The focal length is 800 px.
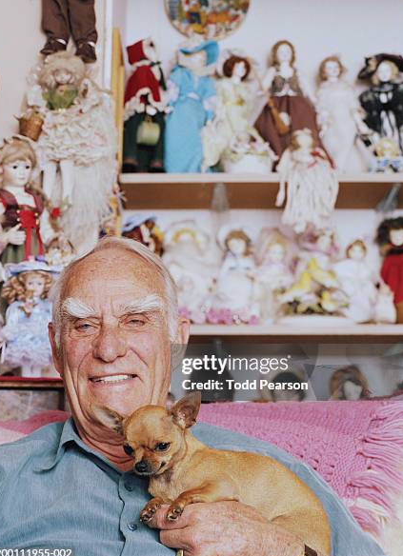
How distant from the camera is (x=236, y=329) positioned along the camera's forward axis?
2140 millimetres

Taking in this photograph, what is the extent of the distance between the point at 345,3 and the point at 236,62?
457 mm

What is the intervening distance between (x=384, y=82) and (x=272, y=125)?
1.21 ft

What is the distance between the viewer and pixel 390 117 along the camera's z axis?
2383mm

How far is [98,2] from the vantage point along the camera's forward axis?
204cm

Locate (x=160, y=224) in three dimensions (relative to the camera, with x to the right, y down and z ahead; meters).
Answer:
(-0.13, -0.17, 2.49)

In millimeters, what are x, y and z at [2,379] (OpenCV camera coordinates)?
(-326, 166, 1319)

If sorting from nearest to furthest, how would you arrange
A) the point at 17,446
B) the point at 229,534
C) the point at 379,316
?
the point at 229,534 → the point at 17,446 → the point at 379,316

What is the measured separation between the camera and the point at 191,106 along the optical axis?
2.35 metres

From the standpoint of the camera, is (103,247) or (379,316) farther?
(379,316)

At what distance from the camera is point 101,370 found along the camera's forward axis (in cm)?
90

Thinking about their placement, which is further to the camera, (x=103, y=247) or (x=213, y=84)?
(x=213, y=84)

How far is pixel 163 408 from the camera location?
739mm

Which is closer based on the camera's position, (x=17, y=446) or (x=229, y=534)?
(x=229, y=534)

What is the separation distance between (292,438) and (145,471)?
16.8 inches

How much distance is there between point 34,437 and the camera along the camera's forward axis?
1.03m

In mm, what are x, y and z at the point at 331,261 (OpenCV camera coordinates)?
(380, -49, 2363)

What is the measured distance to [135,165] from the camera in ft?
7.51

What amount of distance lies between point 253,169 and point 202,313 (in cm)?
43

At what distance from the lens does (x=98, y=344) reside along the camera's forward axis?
910mm

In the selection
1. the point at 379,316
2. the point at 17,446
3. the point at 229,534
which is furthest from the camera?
the point at 379,316

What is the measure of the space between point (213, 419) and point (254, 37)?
170cm

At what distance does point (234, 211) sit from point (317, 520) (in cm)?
170
